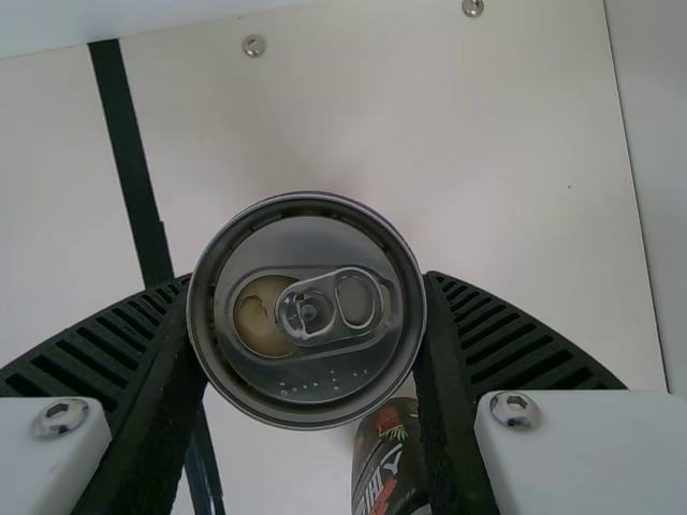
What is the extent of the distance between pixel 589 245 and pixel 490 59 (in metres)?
0.14

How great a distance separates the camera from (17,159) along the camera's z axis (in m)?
0.25

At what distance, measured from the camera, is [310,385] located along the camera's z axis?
9.7 cm

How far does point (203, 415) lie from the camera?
263 millimetres

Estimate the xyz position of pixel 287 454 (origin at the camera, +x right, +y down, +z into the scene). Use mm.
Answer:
(-36, 126, 267)

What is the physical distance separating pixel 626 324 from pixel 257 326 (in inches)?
10.73

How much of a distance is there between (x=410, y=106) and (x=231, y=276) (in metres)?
0.20

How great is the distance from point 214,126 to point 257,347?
0.20 m

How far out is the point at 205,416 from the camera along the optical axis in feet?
0.86

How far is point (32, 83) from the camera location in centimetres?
25.1

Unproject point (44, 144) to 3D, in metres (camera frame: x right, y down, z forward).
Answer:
(-0.182, -0.068, 0.253)

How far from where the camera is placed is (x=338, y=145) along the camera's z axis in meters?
0.26

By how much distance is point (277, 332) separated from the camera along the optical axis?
0.321ft

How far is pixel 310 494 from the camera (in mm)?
269

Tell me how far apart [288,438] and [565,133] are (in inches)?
10.34

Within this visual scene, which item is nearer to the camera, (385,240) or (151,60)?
(385,240)

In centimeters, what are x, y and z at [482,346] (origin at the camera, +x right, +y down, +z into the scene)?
(2.8, 1.8, 8.6)

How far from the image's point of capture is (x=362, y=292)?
0.319 feet

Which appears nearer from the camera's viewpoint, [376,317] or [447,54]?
[376,317]

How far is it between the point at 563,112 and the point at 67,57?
309 millimetres

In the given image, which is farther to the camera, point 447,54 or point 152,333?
point 447,54
